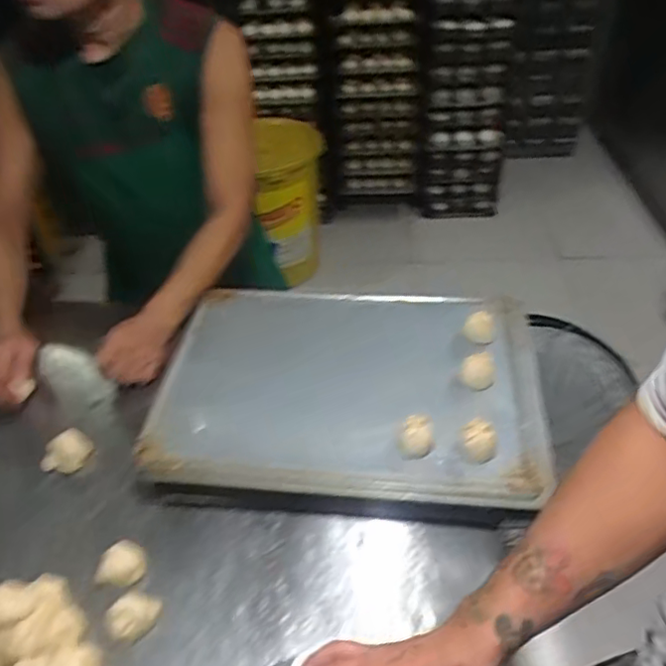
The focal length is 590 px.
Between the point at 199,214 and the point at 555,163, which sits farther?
the point at 555,163

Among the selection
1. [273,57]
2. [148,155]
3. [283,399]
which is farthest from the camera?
[273,57]

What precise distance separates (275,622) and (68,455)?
33.8 cm

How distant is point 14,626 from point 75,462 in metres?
0.21

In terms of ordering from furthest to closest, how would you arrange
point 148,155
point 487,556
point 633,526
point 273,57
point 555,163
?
point 555,163 → point 273,57 → point 148,155 → point 487,556 → point 633,526

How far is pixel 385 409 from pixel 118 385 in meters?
0.37

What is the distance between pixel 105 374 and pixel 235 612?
372 millimetres

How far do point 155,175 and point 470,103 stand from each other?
61.47 inches

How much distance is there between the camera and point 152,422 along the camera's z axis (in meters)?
0.72

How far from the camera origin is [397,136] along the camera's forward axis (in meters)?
2.21

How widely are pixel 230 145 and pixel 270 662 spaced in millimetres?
756

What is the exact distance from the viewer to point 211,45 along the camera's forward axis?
0.81m

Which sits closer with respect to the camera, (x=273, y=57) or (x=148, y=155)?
(x=148, y=155)

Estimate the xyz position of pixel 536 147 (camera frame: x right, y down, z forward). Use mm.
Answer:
(861, -785, 2503)

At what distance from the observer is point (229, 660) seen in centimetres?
57.2

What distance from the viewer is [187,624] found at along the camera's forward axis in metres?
0.60

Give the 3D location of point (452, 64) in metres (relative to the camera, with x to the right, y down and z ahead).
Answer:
(0.397, -0.896, 1.972)

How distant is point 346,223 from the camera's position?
92.92 inches

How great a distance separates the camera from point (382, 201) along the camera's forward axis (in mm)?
2395

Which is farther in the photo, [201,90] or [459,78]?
[459,78]

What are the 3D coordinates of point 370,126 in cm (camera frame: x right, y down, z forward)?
(13.9, -76.4, 218.8)

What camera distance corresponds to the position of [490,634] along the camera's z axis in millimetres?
431

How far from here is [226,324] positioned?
0.82 metres
